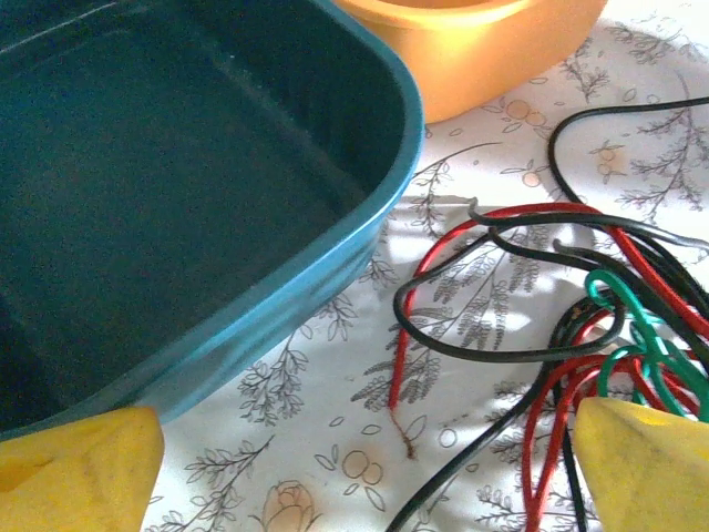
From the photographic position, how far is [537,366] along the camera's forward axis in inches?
6.11

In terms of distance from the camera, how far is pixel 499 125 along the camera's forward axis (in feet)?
0.679

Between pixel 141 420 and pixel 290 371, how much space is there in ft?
0.233

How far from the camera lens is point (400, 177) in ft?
0.366

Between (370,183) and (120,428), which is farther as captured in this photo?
(370,183)

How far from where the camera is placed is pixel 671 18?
241 millimetres

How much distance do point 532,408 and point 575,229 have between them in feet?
0.260

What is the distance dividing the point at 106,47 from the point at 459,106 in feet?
0.624

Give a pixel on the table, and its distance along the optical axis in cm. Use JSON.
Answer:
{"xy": [316, 388], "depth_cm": 15.3}

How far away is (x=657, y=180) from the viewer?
19.2 cm

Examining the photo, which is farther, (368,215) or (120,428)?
(368,215)

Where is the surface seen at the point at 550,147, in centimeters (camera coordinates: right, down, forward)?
(8.9, -5.5, 19.9)

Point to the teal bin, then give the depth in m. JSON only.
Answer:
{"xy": [201, 200], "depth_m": 0.187}

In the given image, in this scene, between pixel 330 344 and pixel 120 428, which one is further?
pixel 330 344

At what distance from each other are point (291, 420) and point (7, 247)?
5.53 inches

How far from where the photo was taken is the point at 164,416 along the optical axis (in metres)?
0.135

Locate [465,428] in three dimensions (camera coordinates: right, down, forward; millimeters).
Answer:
(37, 55, 147)

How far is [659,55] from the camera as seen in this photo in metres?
0.227

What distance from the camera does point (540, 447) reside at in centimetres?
14.4
